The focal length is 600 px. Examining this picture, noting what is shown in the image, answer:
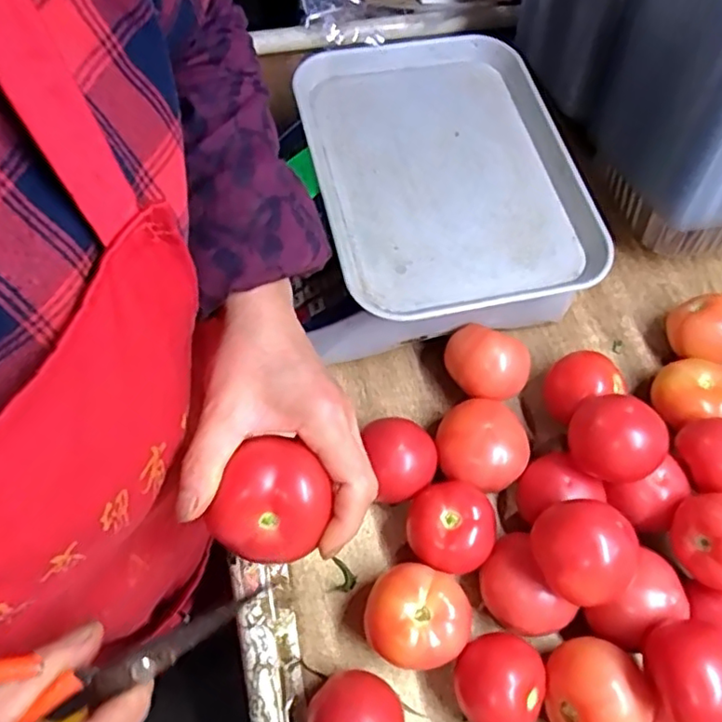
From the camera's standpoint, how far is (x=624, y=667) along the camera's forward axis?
393 millimetres

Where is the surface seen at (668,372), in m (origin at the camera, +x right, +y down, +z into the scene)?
(0.264, 0.010, 0.515)

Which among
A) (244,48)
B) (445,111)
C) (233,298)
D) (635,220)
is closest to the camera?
(233,298)

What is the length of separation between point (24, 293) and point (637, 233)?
57.7cm

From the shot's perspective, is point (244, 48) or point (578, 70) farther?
point (578, 70)

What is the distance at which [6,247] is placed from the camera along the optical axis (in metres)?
0.190

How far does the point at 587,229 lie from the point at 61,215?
0.408 metres

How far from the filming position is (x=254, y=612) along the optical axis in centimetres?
42.7

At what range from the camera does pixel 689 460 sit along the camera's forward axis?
46.3 centimetres

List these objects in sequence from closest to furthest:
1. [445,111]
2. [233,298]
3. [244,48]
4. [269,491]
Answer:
[269,491] → [233,298] → [244,48] → [445,111]

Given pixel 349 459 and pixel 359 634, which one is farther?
pixel 359 634

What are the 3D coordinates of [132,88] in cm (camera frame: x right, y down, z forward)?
(-8.6, -10.3, 22.8)

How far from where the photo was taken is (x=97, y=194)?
0.206 m

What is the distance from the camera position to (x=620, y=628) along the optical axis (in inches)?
16.41

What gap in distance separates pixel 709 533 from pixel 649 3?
1.482ft

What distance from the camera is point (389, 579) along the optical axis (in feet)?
1.377

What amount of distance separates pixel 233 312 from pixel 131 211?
0.107 metres

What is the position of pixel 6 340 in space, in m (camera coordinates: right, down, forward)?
(-0.118, -0.007, 0.200)

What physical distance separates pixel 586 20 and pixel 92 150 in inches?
23.79

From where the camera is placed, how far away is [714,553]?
16.01 inches

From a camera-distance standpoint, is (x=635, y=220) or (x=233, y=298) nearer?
(x=233, y=298)

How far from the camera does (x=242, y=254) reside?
0.320 meters

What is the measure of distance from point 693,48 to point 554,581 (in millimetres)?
428
